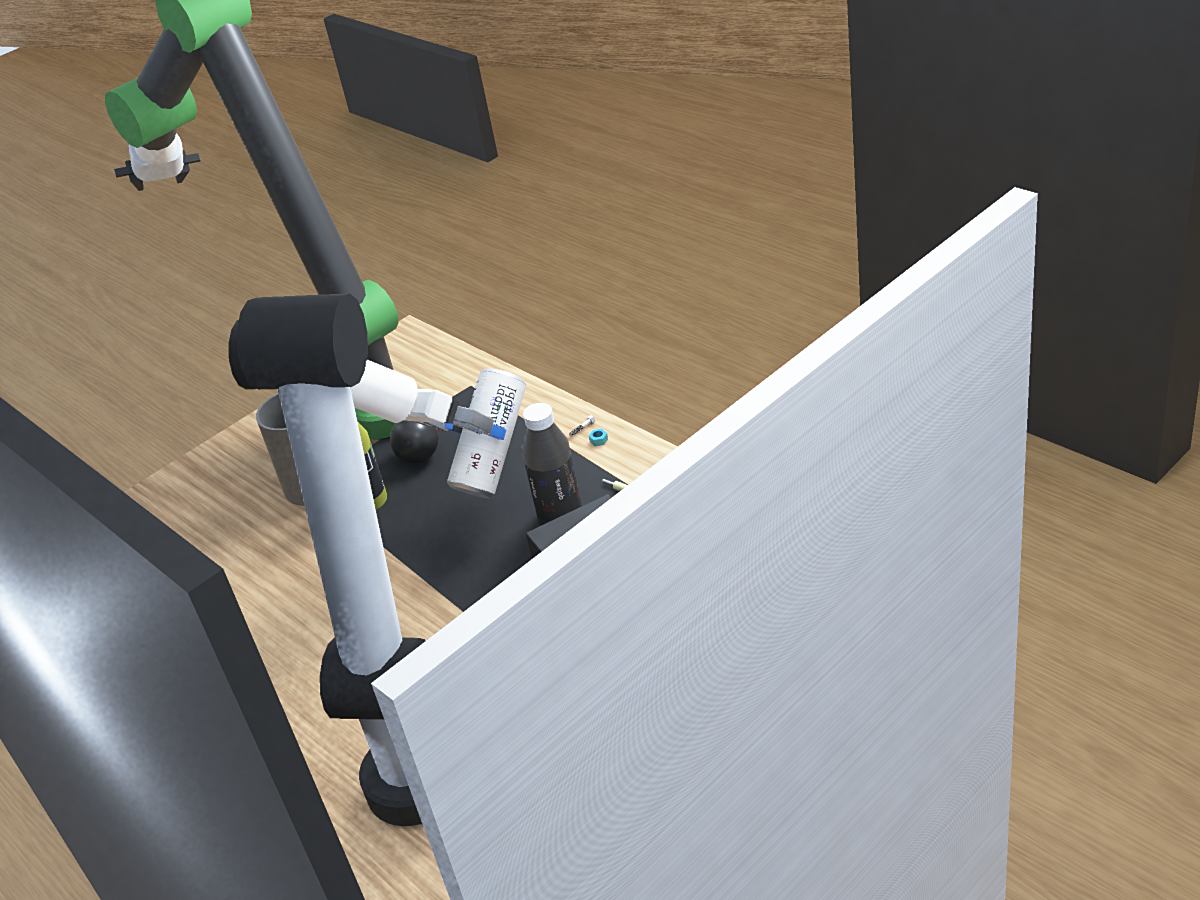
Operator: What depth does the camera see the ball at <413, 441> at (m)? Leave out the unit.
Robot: 1.66
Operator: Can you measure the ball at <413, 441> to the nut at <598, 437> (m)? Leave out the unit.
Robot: 0.21
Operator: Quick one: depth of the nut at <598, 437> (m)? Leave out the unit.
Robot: 1.67
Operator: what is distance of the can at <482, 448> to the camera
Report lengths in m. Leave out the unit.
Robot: 1.53
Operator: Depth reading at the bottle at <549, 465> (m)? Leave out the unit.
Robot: 1.50
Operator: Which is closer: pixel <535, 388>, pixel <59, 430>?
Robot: pixel <535, 388>
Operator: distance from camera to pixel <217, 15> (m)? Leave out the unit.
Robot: 1.51
